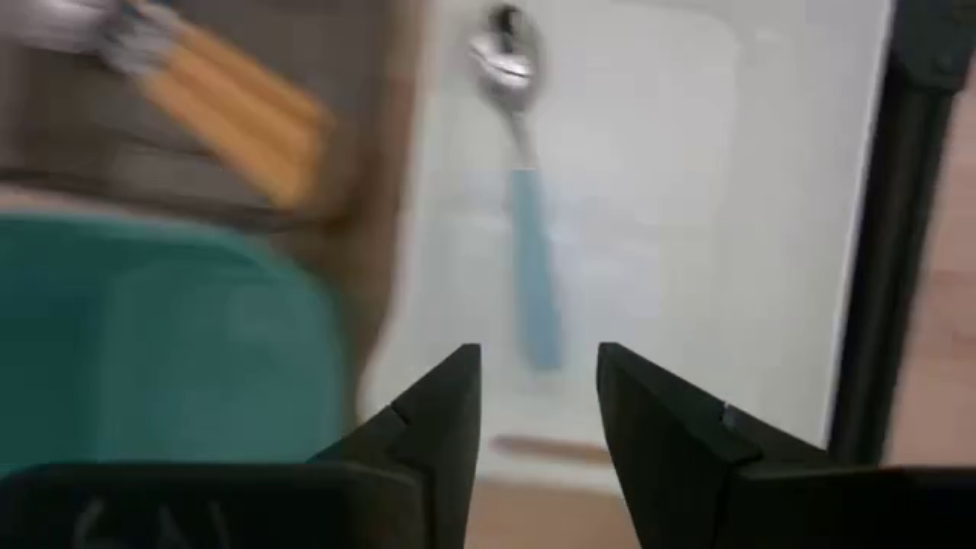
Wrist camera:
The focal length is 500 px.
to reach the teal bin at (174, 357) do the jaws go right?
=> no
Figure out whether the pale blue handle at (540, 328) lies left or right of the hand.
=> right
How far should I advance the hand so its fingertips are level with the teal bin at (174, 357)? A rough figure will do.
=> 11 cm
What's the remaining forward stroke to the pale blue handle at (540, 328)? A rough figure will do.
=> 11 cm
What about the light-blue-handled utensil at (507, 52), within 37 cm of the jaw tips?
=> yes
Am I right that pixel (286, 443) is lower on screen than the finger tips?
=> yes
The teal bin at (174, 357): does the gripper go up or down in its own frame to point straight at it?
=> down
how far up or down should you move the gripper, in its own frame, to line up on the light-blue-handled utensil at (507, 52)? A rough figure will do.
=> up: 7 cm
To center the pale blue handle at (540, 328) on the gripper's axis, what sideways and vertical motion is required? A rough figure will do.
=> right: 1 cm; down: 4 cm
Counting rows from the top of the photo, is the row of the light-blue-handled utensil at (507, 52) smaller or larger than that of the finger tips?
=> smaller
